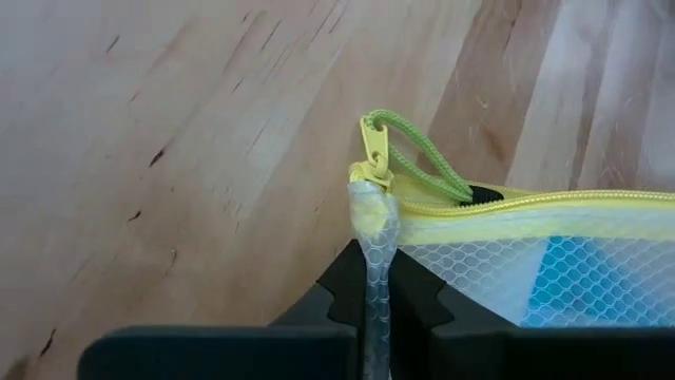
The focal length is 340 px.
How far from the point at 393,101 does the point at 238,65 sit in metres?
0.052

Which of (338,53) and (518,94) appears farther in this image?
(518,94)

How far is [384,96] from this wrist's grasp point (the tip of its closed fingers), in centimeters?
5.3

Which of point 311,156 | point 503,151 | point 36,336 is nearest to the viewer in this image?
point 36,336

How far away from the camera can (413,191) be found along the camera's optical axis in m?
0.120

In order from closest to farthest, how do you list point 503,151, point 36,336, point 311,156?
1. point 36,336
2. point 311,156
3. point 503,151

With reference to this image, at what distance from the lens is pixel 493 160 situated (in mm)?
135

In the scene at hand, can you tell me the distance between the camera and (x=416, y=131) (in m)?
0.118

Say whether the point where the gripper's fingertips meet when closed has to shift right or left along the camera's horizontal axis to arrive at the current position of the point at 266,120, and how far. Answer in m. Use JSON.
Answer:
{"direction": "left", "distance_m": 0.031}

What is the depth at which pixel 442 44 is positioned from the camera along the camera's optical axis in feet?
0.430

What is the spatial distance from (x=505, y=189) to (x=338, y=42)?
0.085m

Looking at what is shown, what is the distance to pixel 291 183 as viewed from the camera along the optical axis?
100mm

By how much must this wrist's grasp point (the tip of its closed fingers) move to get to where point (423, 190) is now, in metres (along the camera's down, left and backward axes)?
(-0.020, -0.020, -0.012)

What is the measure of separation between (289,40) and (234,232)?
0.060 meters

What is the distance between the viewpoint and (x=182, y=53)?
0.092m

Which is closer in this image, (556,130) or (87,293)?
(87,293)

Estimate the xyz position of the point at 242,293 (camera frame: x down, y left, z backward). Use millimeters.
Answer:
(27, 26, -91)

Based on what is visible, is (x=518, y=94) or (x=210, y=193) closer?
(x=210, y=193)

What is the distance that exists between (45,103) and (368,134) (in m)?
0.083

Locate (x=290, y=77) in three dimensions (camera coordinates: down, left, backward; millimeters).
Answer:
(-35, 15, -103)

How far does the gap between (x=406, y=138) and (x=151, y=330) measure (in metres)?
0.102

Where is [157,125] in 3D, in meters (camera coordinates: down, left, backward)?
(-0.017, 0.047, -0.087)

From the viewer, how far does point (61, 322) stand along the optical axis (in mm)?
74

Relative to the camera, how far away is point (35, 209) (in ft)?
0.246

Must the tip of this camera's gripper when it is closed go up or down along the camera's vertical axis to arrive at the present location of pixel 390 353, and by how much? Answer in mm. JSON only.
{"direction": "down", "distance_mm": 19}

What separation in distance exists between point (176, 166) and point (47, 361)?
0.050 meters

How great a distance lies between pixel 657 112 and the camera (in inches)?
7.63
